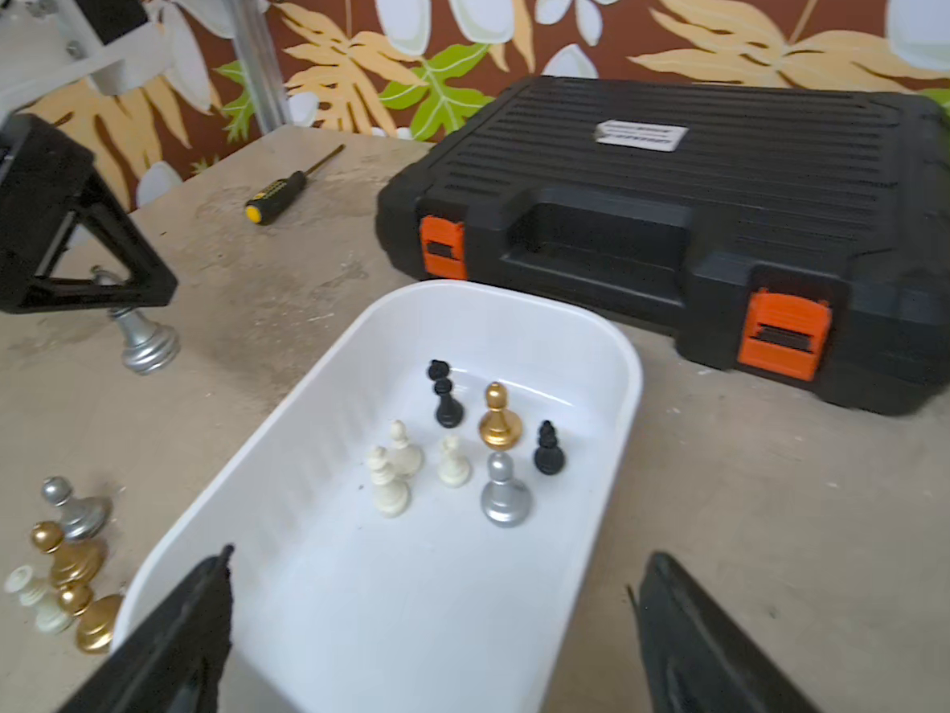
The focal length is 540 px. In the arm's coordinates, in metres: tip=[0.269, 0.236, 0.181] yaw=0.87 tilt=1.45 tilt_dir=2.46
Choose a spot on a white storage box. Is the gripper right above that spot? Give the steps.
White storage box: at (399, 621)
Spot straight below the gripper: below the image
Offset right in the image: about -0.042 m
Offset up in the image: about 0.077 m
Image right, in the arm's axes = (cos(yaw), sin(yaw)) = (cos(0.87), sin(0.87)) = (0.645, 0.764)
Image up, in the arm's axes = (-sin(yaw), cos(yaw)) = (-0.764, 0.645)
Move = offset right * image right + offset up * image up = -0.042 * (0.645, 0.764) + 0.077 * (-0.764, 0.645) = (-0.086, 0.018) m
New position = tip + move = (0.269, 0.236) + (-0.086, 0.018) = (0.183, 0.254) m
Distance to move = sqrt((-0.086)^2 + 0.018^2) = 0.088 m
Lined up (within 0.02 m)? 0.088 >= 0.02, so no
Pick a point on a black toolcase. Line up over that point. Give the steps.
Black toolcase: at (775, 239)
Spot straight below the gripper: below the image
Offset right in the image: about 0.179 m
Offset up in the image: about 0.215 m
Image right, in the arm's axes = (cos(yaw), sin(yaw)) = (cos(0.87), sin(0.87)) = (0.645, 0.764)
Image up, in the arm's axes = (-sin(yaw), cos(yaw)) = (-0.764, 0.645)
Move = offset right * image right + offset up * image up = 0.179 * (0.645, 0.764) + 0.215 * (-0.764, 0.645) = (-0.049, 0.275) m
New position = tip + move = (0.269, 0.236) + (-0.049, 0.275) = (0.220, 0.511) m
Distance to move = sqrt((-0.049)^2 + 0.275^2) = 0.279 m
Lined up already (within 0.02 m)? 0.279 >= 0.02, so no
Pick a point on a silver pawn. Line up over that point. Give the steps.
Silver pawn: at (83, 514)
Spot straight below the gripper: below the image
Offset right in the image: about -0.232 m
Offset up in the image: about 0.139 m
Image right, in the arm's axes = (cos(yaw), sin(yaw)) = (cos(0.87), sin(0.87)) = (0.645, 0.764)
Image up, in the arm's axes = (-sin(yaw), cos(yaw)) = (-0.764, 0.645)
Move = offset right * image right + offset up * image up = -0.232 * (0.645, 0.764) + 0.139 * (-0.764, 0.645) = (-0.256, -0.088) m
New position = tip + move = (0.269, 0.236) + (-0.256, -0.088) = (0.013, 0.148) m
Distance to move = sqrt((-0.256)^2 + (-0.088)^2) = 0.271 m
Lined up already (within 0.02 m)? 0.271 >= 0.02, so no
